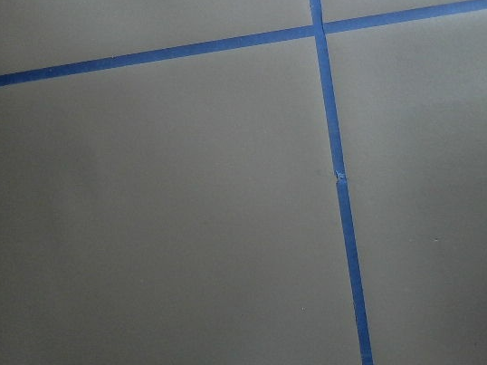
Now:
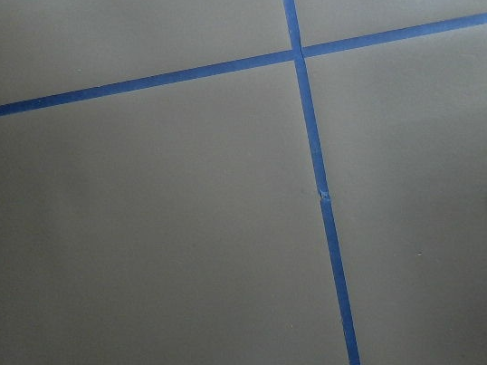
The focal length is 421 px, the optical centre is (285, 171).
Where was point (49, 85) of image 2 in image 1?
[60, 54]
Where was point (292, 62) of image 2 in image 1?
[313, 38]
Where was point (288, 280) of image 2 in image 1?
[300, 262]
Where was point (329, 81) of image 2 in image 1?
[349, 60]
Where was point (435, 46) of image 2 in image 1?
[461, 26]
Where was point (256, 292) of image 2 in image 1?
[268, 273]
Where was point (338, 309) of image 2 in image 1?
[351, 293]
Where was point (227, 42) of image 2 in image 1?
[246, 15]
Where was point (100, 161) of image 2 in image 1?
[112, 135]
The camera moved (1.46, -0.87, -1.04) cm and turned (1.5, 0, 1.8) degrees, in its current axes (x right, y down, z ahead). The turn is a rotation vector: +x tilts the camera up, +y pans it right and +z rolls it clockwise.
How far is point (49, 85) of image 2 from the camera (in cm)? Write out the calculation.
Same point in image 1: (60, 54)
Lens distortion: small
Without the rotation = (60, 54) rotated by (-1.5, 0, -1.8) degrees = (58, 73)
Shift in y = 73 - 85 = -12 px
Pixels from centre = 73 - 171 = -98 px
Depth = (focal length * move down - pixels from centre * move ahead) / shift = (421 * (-0.87) - (-98) * (-1.04)) / (-12) = (-366.27 - 101.92) / (-12) = -468.19 / (-12) = 39.0 cm
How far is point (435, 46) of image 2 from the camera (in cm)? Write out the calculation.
Same point in image 1: (461, 26)
Lens distortion: small
Without the rotation = (461, 26) rotated by (-1.5, 0, -1.8) degrees = (455, 33)
Shift in x = 455 - 435 = 20 px
Pixels from centre = 455 - 285 = 170 px
Depth = (focal length * move right - pixels from centre * move ahead) / shift = (421 * 1.46 - 170 * (-1.04)) / 20 = (614.66 - (-176.8)) / 20 = 791.46 / 20 = 39.6 cm
